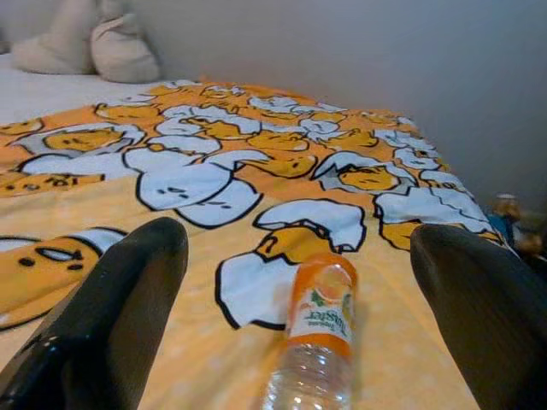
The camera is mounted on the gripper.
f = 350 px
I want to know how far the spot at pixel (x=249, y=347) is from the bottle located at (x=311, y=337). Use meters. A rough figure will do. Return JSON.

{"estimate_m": 0.05}

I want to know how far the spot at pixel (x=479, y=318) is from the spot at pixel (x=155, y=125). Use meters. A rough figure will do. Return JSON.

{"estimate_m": 0.76}

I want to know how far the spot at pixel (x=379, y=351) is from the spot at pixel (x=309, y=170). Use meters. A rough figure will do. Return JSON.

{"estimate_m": 0.36}

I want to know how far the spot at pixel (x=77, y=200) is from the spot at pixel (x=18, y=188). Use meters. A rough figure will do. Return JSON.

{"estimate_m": 0.09}

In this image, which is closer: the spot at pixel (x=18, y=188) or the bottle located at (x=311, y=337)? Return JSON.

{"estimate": "bottle located at (x=311, y=337)"}

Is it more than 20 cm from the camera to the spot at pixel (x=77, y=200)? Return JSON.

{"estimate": true}

